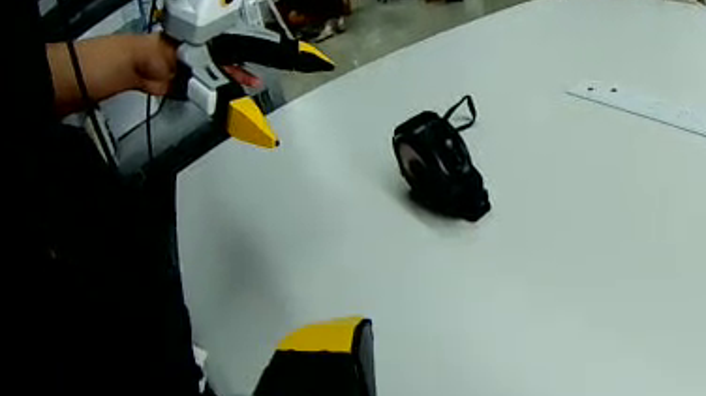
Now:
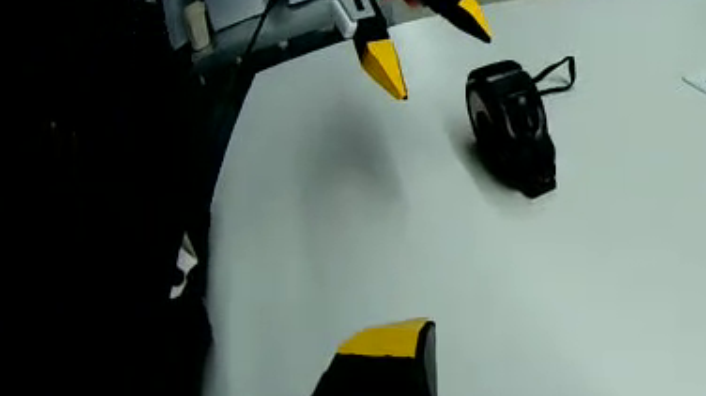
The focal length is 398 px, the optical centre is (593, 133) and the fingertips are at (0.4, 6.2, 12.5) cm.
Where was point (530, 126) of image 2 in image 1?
[459, 162]
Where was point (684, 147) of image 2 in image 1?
[583, 150]
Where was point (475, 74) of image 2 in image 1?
[401, 129]
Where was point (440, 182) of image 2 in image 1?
[388, 230]
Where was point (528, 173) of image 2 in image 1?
[464, 203]
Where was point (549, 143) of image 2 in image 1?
[476, 173]
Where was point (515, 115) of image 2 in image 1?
[446, 156]
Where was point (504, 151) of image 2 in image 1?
[440, 189]
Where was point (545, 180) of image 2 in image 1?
[481, 204]
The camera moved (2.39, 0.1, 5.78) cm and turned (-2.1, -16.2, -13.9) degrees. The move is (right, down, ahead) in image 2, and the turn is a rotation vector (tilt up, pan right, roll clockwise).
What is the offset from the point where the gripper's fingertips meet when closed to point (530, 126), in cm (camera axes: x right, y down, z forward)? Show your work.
In image 1: (459, 162)
Lens distortion: too large to triangulate
Estimated depth ≈ 29.7 cm
Right of the camera = (x - centre x) * depth / focal length = (530 - 593) * 29.7 / 398 = -4.7 cm
Down from the camera = (y - centre y) * depth / focal length = (126 - 133) * 29.7 / 398 = -0.5 cm
Offset = (right, down, depth) - fingertips = (-4.7, -0.5, 29.7) - (0.4, 6.2, 12.5) = (-5.1, -6.7, 17.2) cm
Is that point where the fingertips would close? no
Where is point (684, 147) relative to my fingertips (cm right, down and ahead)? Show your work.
In image 1: (583, 150)
Lens distortion: too large to triangulate
Estimated depth ≈ 36.7 cm
Right of the camera = (x - centre x) * depth / focal length = (684 - 593) * 36.7 / 398 = 8.4 cm
Down from the camera = (y - centre y) * depth / focal length = (147 - 133) * 36.7 / 398 = 1.3 cm
Offset = (right, down, depth) - fingertips = (8.4, 1.3, 36.7) - (0.4, 6.2, 12.5) = (8.0, -4.9, 24.2) cm
Is that point where the fingertips would close? no
